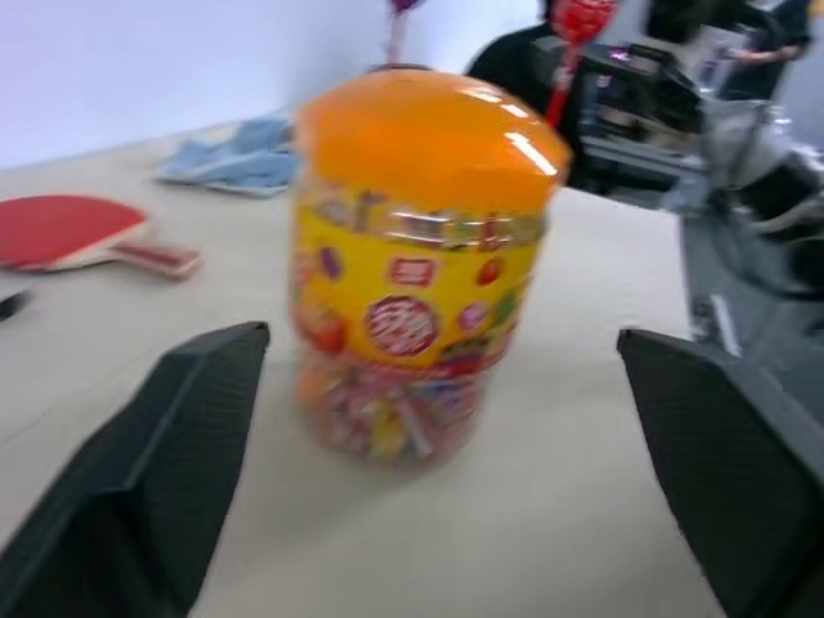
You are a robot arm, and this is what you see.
<question>How wide is the jar at 420,245, for grasping purposes?</question>
<answer>11.7 centimeters</answer>
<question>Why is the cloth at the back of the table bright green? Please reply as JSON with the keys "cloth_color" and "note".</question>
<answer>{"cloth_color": "light blue", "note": "The cloth is not green; it is light blue."}</answer>
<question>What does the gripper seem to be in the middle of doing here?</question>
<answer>Reaching to grasp a candy container</answer>
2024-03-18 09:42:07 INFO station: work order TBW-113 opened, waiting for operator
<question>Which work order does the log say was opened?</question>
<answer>TBW-113</answer>
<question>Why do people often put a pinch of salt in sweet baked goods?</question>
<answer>A little salt balances the sweetness and brings out the other flavors.</answer>
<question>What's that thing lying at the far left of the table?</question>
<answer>A red table tennis paddle</answer>
<question>What's the overall length of the jar at 420,245?</question>
<answer>20.3 centimeters</answer>
